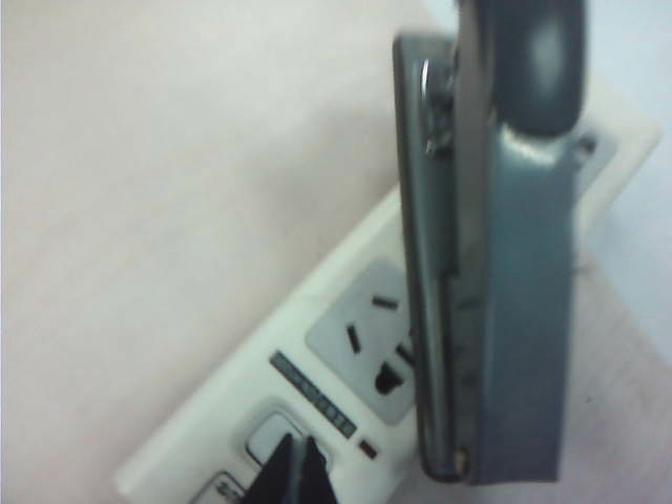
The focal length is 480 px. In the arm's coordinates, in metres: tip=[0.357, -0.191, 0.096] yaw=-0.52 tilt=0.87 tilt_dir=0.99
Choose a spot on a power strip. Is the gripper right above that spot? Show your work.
Power strip: pixel (322, 372)
Where the gripper would land: (298, 442)
Gap right in the picture ≈ 0.005 m
Gap up in the picture ≈ 0.018 m
Picture right, in the arm's axes = (cos(yaw), sin(yaw)) = (cos(-0.52), sin(-0.52)) = (0.868, -0.497)
Picture up, in the arm's axes = (-sin(yaw), cos(yaw)) = (0.497, 0.868)
Move = gap right × picture right + gap up × picture up = 0.005 × (0.868, -0.497) + 0.018 × (0.497, 0.868) = (0.013, 0.013) m
New position = tip + move = (0.357, -0.191) + (0.013, 0.013) = (0.370, -0.178) m
Length of the move = √(0.013² + 0.013²) = 0.018 m
Lined up (within 0.02 m)? 0.018 < 0.02, so yes
